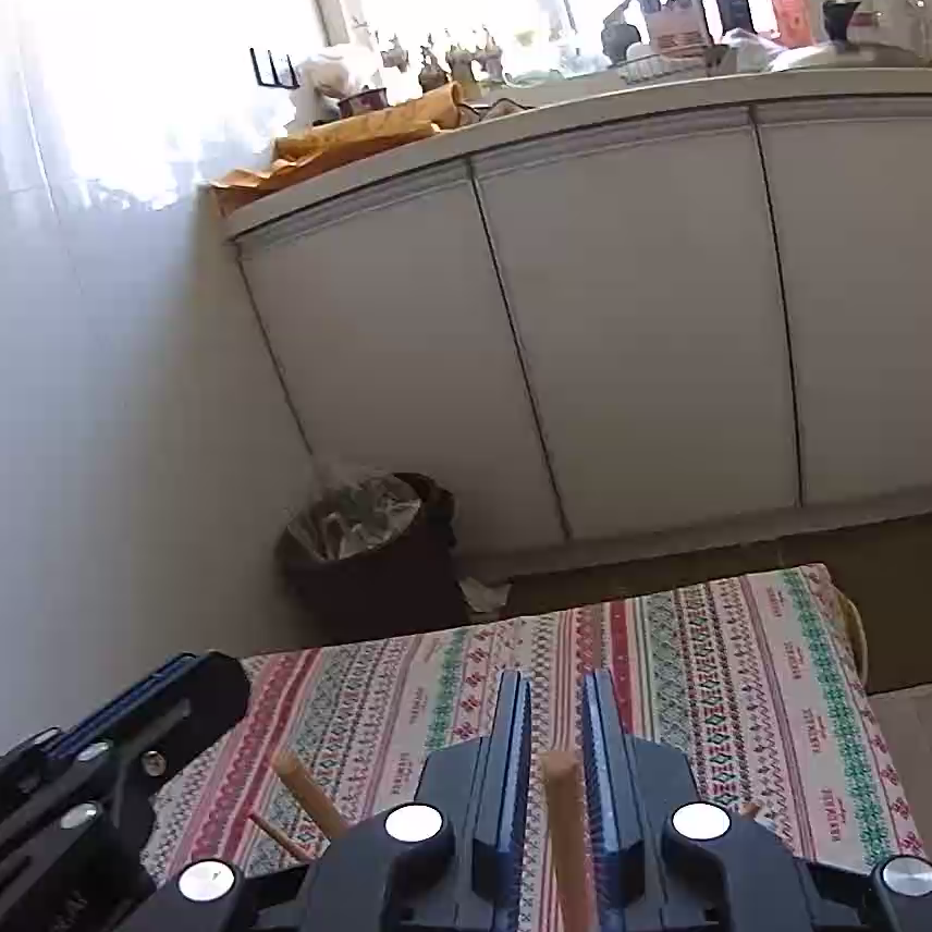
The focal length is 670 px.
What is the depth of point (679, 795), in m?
0.083
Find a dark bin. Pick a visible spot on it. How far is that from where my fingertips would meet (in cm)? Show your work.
Where the fingertips would meet: at (562, 716), depth ≈ 12.9 cm
Dark bin: at (400, 589), depth ≈ 90.6 cm
Ahead = object depth − fingertip depth = 90.6 − 12.9 = 77.7 cm
Right of the fingertips ≈ -21.7 cm
Down from the fingertips ≈ 4.3 cm
Distance = √(ahead² + right² + down²) = √(77.7² + (-21.7)² + 4.3²) = 80.8 cm
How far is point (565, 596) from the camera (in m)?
1.131
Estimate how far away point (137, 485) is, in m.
0.670
